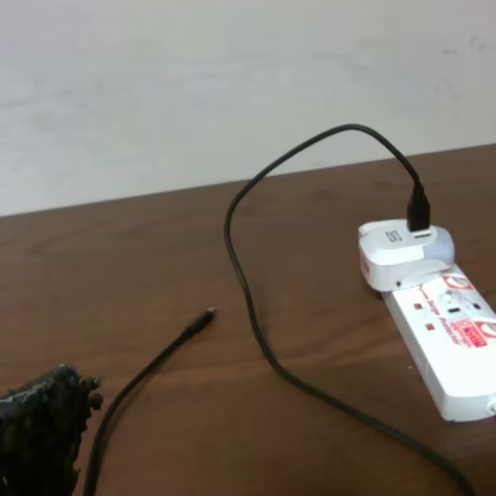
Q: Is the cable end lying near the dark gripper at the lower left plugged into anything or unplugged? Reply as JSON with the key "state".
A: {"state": "unplugged"}
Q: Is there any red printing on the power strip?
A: Yes, there is red printing on the top of the power strip.
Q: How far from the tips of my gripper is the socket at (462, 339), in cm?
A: 23.5 cm
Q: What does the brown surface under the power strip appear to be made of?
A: It appears to be made of wood or a wood-look laminate.
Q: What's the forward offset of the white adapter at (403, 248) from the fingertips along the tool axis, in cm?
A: 24.3 cm
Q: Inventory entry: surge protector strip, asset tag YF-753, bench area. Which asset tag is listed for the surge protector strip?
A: YF-753
